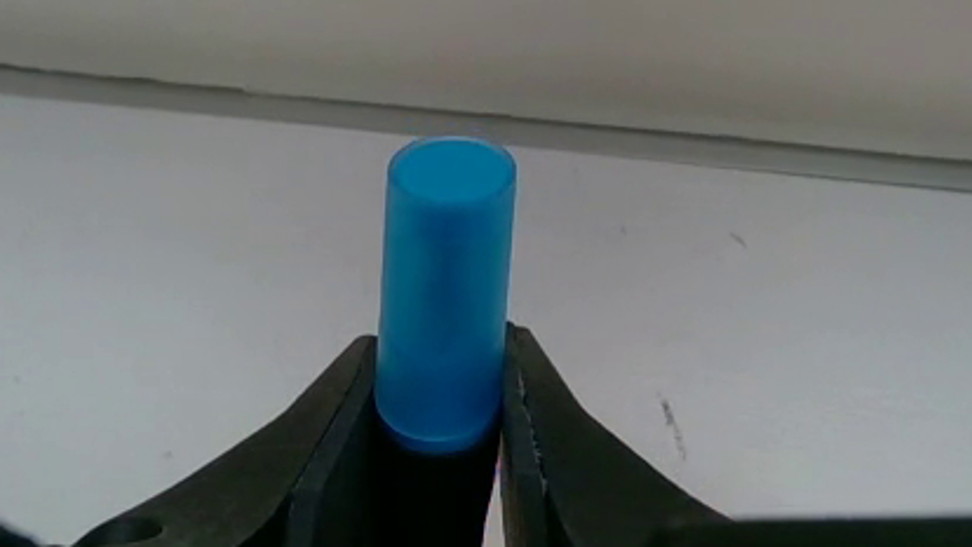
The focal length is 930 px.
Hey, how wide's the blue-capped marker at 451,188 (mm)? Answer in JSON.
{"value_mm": 15}
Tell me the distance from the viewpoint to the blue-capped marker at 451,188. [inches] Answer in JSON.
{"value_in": 4.1}
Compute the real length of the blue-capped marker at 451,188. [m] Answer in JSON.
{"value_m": 0.039}
